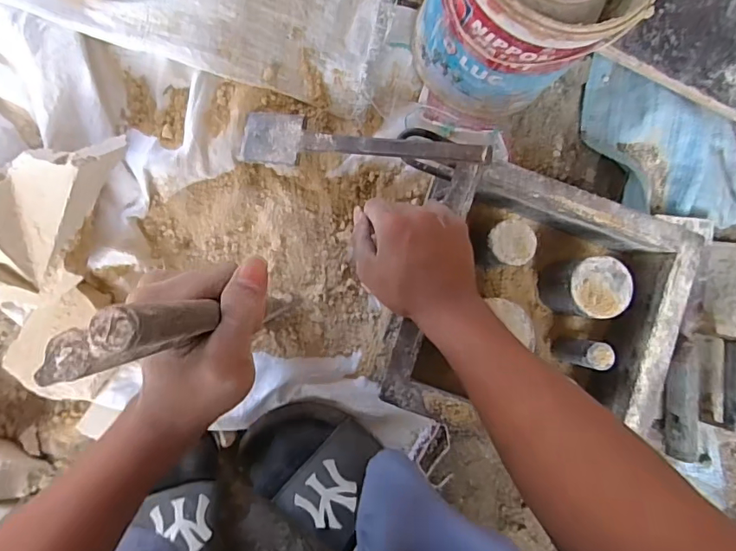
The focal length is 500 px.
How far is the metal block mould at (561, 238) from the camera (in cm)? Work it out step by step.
Endpoints: (392, 316), (664, 390)
Actual size ≈ 28.5 cm
Apparent size = sqrt((664 - 392)^2 + (390 - 316)^2) = 282 px
Distance from the camera = focal length * actual size / apparent size = 500 * 28.5 / 282 = 50.5 cm
